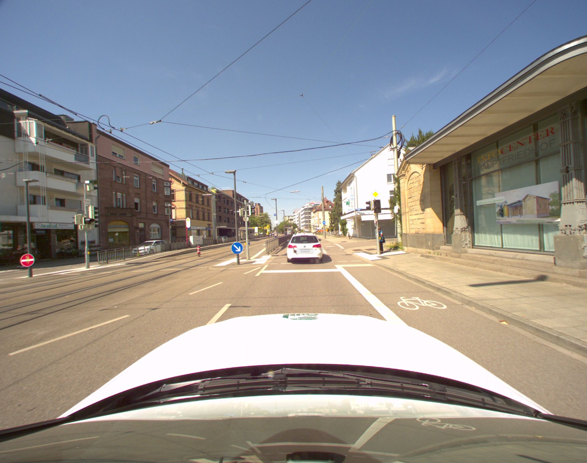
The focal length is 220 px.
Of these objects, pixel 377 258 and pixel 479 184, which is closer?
pixel 479 184

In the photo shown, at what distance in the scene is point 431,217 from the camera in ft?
33.9

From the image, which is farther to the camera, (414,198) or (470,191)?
(414,198)

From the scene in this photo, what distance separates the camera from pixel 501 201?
7043 millimetres

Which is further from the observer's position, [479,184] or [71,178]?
[71,178]

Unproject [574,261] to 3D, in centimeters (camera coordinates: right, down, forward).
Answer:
(629, 69, 499)

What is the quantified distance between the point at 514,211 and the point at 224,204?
227ft

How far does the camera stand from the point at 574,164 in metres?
5.82

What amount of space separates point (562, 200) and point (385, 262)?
17.0 feet

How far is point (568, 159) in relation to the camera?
18.9ft

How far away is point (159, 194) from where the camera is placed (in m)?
36.6

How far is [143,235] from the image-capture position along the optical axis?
107 ft

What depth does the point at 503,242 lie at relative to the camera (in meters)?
7.22

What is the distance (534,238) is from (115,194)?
37.0 meters

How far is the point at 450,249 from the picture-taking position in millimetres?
8752

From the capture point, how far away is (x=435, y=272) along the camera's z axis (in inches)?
264

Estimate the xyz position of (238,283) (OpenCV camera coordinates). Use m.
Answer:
(-1.81, 1.63, 6.75)

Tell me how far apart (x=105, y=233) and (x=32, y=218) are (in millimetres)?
8758

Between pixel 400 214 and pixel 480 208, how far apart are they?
5.02m

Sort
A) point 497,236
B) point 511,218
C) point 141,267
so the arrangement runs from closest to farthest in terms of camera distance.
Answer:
point 511,218, point 497,236, point 141,267

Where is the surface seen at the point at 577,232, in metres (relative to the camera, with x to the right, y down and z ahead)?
(7.29, 0.07, 5.72)

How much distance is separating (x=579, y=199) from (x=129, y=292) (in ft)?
41.8

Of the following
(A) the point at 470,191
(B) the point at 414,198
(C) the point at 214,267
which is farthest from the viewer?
(B) the point at 414,198
